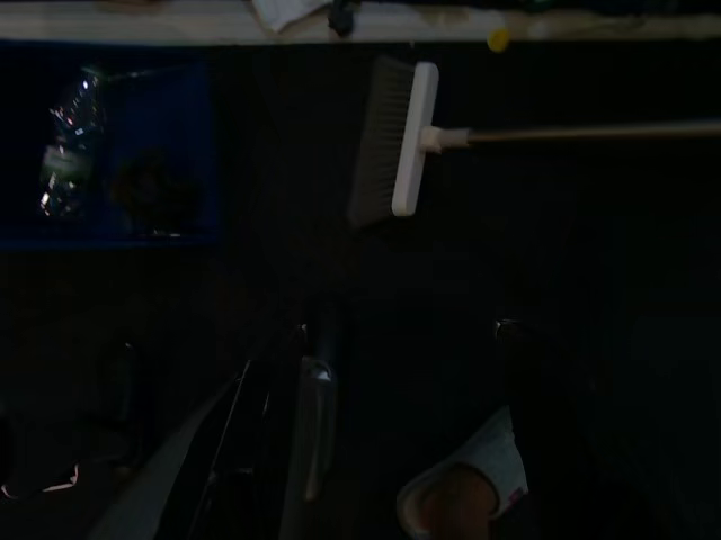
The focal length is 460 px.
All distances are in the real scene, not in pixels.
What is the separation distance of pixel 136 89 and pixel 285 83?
0.721ft

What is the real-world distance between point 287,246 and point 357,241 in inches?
4.24

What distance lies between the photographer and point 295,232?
2.339 feet

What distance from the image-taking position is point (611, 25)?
748 millimetres

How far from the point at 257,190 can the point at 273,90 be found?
15.5 cm

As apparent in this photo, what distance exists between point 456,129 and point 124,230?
50.6 cm

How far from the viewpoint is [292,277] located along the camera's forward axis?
2.341ft

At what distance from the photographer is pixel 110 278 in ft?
2.302

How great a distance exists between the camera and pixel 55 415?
0.690 metres

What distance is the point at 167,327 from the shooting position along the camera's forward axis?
703mm

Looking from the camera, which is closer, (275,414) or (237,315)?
(275,414)

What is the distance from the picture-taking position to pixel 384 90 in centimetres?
70.9

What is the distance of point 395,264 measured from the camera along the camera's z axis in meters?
0.722

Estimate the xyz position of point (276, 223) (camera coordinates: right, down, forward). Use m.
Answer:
(-0.125, -0.067, 0.711)

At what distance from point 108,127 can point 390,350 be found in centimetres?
53.4

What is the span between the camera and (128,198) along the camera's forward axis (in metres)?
0.628

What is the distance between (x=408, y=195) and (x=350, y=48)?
0.249 metres

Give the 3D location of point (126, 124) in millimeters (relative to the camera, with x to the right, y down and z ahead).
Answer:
(-343, -212, 687)

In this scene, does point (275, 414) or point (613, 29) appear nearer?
point (275, 414)

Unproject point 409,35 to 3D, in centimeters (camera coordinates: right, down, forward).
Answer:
(7.9, -35.4, 70.6)

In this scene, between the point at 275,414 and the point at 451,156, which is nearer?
the point at 275,414
